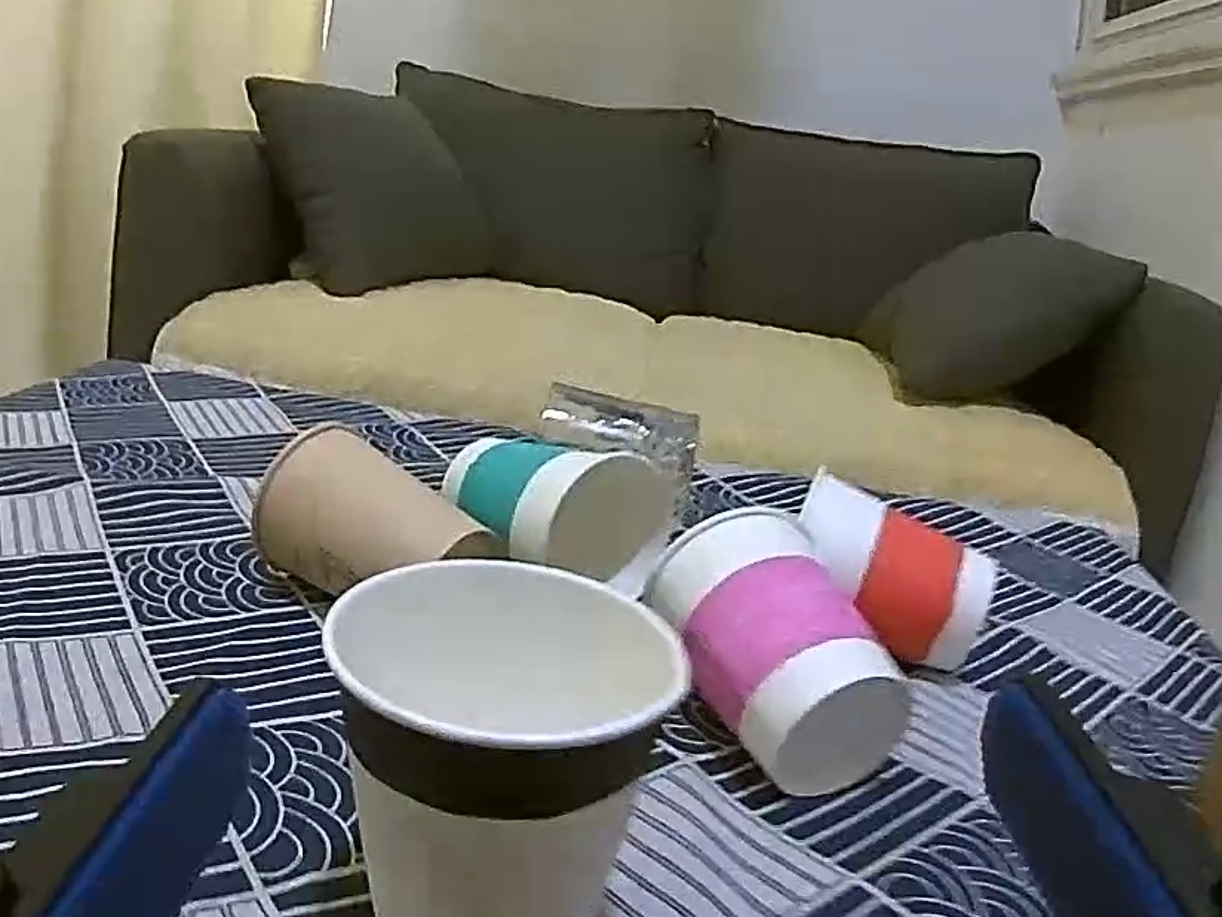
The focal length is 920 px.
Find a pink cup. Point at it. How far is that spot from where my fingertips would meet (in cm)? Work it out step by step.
Where the fingertips would meet: pixel (617, 690), depth ~ 12.9 cm
Pink cup: pixel (785, 641), depth ~ 28.8 cm
Ahead = object depth - fingertip depth = 28.8 - 12.9 = 15.9 cm
Right of the fingertips ~ 5.6 cm
Down from the fingertips ~ 3.0 cm
Distance = sqrt(ahead**2 + right**2 + down**2) = sqrt(15.9**2 + 5.6**2 + 3.0**2) = 17.1 cm
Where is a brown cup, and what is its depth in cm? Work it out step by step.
Location: (355, 523)
Edge pixels: (325, 596), (413, 476)
Apparent size = sqrt((413 - 325)**2 + (596 - 476)**2) = 149 px
Physical size ~ 6.1 cm
Depth = focal length * physical size / apparent size = 920 * 6.1 / 149 = 37.7 cm
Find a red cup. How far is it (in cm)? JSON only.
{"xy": [903, 567], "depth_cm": 36.7}
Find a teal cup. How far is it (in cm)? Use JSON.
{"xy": [562, 493], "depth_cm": 36.8}
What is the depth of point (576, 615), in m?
0.206
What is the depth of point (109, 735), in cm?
25.2
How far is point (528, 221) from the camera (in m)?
1.385
